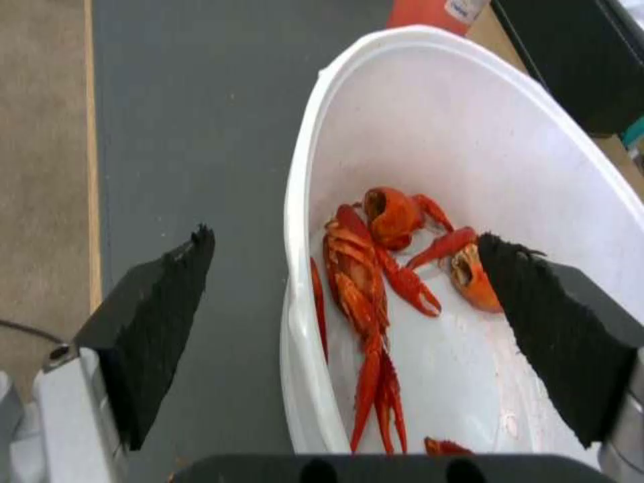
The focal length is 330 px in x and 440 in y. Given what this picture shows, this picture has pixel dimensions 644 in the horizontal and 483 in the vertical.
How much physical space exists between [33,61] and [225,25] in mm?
1067

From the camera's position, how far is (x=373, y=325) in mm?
182

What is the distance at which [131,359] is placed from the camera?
7.3cm

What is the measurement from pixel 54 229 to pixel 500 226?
97.9 cm

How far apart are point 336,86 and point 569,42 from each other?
44.1cm

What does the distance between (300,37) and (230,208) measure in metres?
0.153

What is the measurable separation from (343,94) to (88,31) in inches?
6.88

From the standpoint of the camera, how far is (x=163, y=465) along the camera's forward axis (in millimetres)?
139

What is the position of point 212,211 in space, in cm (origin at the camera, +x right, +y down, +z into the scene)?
(-6.4, -1.3, 19.0)

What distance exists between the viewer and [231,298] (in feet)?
0.578

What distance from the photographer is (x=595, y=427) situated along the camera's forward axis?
0.250ft

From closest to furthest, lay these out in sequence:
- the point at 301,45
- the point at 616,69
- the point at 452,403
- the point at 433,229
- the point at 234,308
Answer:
the point at 234,308 < the point at 452,403 < the point at 433,229 < the point at 301,45 < the point at 616,69

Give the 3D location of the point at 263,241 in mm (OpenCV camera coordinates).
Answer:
(-35, 0, 196)

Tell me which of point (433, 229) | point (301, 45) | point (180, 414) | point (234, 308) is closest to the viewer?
point (180, 414)

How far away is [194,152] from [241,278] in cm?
6.8

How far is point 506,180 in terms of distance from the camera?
21.8cm

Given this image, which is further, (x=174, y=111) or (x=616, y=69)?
(x=616, y=69)

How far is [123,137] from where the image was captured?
0.184m

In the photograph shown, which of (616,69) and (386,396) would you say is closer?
(386,396)

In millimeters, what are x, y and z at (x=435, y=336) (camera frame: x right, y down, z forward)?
(76, 48, 218)

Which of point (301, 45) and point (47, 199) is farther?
point (47, 199)

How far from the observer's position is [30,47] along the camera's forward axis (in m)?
0.956

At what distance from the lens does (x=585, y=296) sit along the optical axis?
81 mm
